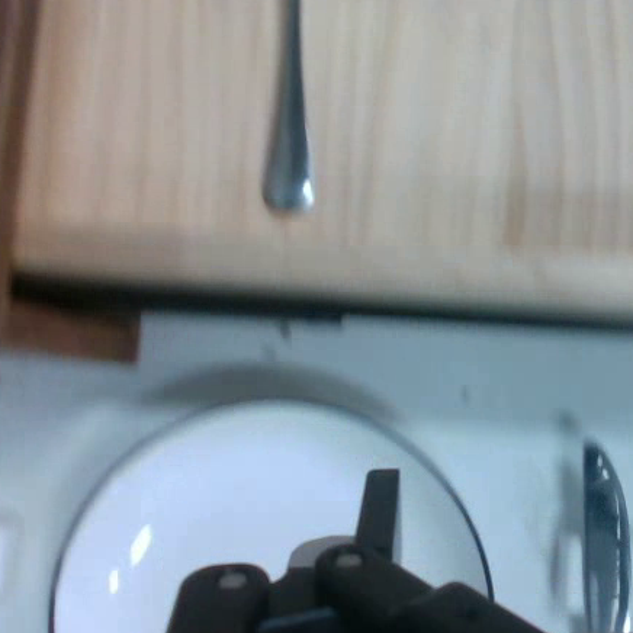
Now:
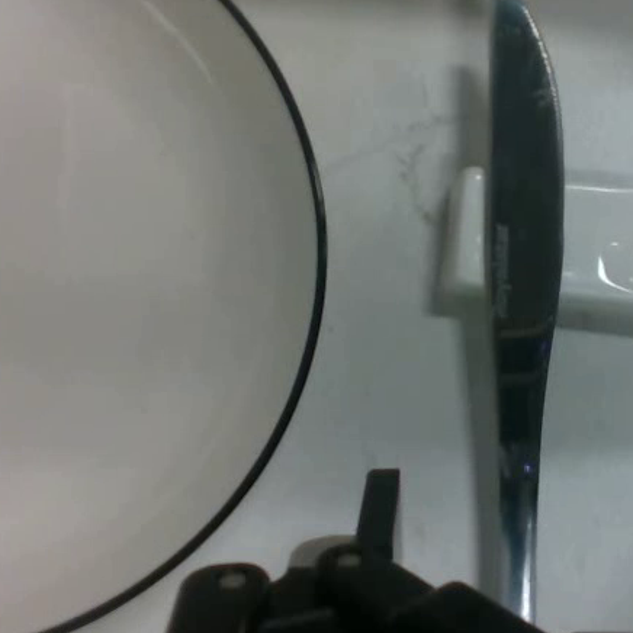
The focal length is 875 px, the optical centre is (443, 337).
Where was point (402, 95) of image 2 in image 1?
[528, 479]
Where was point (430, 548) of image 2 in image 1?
out of view
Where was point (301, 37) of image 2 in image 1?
[466, 445]
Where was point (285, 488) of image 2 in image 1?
out of view
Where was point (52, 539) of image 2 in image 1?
out of view
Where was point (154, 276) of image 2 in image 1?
hidden
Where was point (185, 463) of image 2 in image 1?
out of view
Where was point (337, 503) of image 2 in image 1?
out of view
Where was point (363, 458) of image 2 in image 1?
out of view
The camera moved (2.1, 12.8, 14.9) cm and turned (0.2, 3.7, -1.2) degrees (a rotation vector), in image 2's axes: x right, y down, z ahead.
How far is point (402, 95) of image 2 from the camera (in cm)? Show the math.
Same point in image 1: (528, 479)
Lens distortion: small
With the camera's turn undone = (528, 479) rotated by (-0.2, -3.7, 1.2) degrees = (468, 483)
Shift in y = 483 - 95 = 388 px
Pixels from centre = 483 - 337 = 146 px
Depth = (focal length * move down - pixels from centre * move ahead) / shift = (875 * 12.8 - 146 * 14.9) / 388 = (11200 - 2175.4) / 388 = 9024.6 / 388 = 23.3 cm
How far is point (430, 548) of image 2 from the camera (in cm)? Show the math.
Same point in image 1: out of view, so can't triangulate
Estimated depth ≈ 22.0 cm
